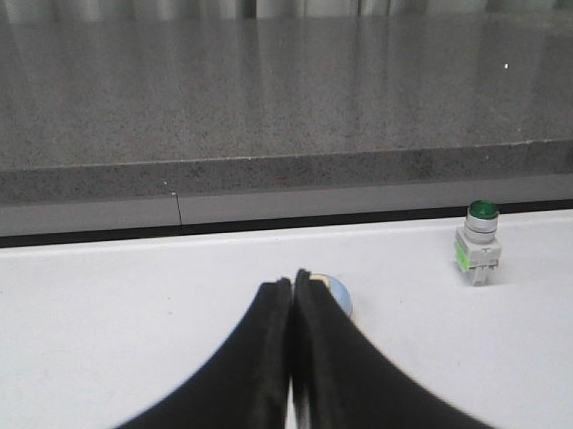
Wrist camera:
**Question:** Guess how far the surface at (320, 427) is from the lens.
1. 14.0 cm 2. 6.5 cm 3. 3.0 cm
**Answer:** 2

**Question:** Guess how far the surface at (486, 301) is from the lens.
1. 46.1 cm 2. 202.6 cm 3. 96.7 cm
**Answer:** 1

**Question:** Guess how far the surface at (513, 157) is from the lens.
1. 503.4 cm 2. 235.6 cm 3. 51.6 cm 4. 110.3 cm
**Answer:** 3

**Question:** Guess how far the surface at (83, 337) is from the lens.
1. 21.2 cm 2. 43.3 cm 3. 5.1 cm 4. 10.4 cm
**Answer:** 2

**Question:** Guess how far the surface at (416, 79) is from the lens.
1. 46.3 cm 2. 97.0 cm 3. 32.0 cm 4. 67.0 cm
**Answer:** 4

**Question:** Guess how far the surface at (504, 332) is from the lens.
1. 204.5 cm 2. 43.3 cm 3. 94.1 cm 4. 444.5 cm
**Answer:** 2

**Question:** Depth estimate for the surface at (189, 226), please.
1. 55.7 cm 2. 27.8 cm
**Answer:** 1

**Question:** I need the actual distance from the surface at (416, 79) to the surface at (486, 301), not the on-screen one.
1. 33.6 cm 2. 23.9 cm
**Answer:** 1

